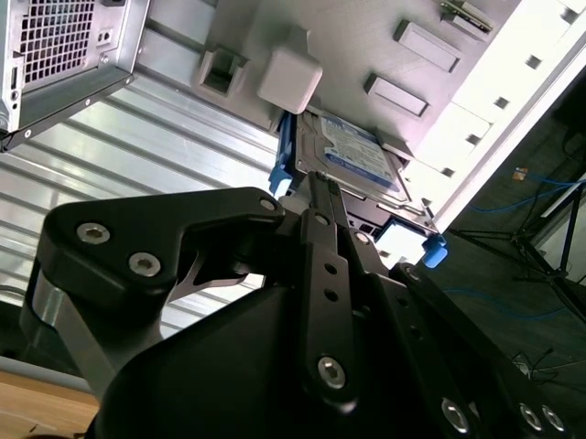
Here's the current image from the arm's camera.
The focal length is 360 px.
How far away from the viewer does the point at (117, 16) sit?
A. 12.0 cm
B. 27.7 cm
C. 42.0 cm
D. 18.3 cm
B
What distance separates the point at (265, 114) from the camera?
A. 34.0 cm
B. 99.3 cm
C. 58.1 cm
A
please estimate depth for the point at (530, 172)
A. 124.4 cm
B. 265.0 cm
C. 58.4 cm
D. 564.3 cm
A
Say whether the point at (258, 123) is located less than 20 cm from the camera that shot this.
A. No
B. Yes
A
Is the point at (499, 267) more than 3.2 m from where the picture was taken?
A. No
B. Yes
A
